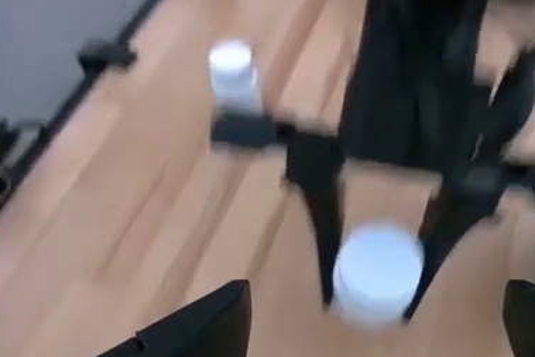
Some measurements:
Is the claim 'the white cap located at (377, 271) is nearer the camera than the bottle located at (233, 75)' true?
yes
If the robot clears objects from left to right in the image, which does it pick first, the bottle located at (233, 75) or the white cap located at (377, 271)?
the bottle
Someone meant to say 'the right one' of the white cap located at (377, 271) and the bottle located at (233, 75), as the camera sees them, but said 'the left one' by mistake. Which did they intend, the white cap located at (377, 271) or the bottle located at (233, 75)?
the white cap
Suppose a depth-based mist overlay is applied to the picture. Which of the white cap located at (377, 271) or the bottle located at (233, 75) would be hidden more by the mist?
the bottle
